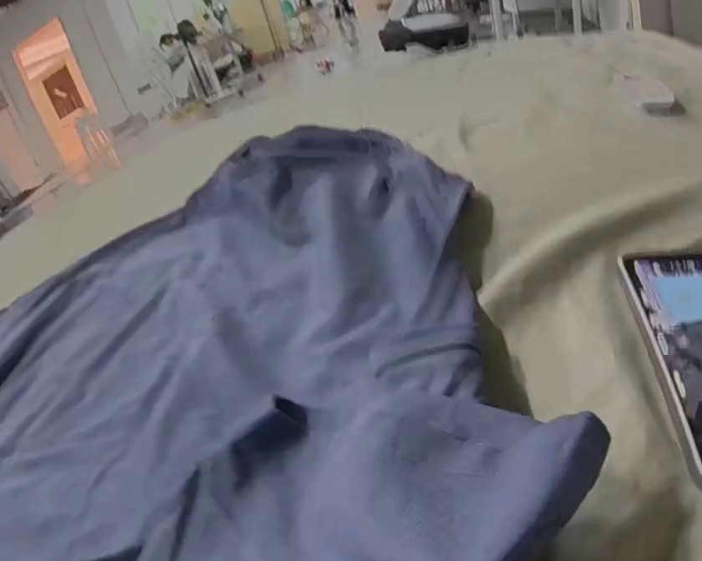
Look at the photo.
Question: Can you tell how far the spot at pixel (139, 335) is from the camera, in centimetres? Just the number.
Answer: 33.5

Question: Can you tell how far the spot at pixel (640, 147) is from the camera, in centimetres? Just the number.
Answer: 36.6

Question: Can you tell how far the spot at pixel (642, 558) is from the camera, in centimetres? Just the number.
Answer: 11.7

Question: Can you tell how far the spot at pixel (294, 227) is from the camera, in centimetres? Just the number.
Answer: 36.6

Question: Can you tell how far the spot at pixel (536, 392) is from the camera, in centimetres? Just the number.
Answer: 19.2

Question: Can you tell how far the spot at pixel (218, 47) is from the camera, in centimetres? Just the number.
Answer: 617.0

